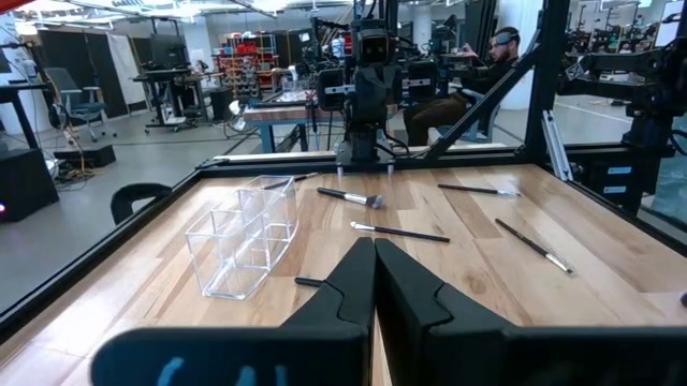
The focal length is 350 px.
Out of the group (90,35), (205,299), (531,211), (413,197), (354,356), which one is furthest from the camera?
(90,35)

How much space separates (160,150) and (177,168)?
2.637 ft

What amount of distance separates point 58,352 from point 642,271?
594 mm

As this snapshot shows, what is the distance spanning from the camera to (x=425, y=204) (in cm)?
57.9

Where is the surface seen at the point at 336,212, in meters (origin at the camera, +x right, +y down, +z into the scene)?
(-0.015, 0.027, 0.566)

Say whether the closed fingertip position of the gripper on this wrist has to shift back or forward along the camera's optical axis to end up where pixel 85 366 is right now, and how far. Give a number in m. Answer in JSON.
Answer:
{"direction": "forward", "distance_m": 0.190}

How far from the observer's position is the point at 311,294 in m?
0.376

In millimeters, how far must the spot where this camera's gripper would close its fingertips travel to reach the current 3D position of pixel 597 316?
321

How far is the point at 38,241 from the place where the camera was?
7.739 feet

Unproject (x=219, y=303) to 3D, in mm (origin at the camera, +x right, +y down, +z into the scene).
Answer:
(-135, 115, 369)

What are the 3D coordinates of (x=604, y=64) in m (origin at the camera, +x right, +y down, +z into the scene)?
(0.552, -0.281, 0.733)

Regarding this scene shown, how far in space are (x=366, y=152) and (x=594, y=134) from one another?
3.152 m

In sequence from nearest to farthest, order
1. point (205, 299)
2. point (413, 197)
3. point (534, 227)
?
point (205, 299) → point (534, 227) → point (413, 197)

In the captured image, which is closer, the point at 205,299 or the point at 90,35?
the point at 205,299

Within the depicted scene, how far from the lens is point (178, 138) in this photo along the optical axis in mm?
4387

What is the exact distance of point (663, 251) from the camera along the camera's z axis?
0.411 metres

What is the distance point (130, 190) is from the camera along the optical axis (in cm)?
61.4

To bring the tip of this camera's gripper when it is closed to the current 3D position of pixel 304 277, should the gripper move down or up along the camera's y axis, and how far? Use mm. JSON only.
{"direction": "down", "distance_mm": 75}

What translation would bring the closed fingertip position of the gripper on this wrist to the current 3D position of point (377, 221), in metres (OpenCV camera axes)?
(0.038, 0.019, 0.423)

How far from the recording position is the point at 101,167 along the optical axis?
12.263 feet

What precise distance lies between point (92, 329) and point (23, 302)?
95 millimetres

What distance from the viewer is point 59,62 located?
383.3 cm

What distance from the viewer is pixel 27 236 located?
2435mm

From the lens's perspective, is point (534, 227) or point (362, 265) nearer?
point (362, 265)

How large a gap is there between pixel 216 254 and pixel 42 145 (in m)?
4.461

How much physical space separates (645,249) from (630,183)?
411mm

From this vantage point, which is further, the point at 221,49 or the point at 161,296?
the point at 221,49
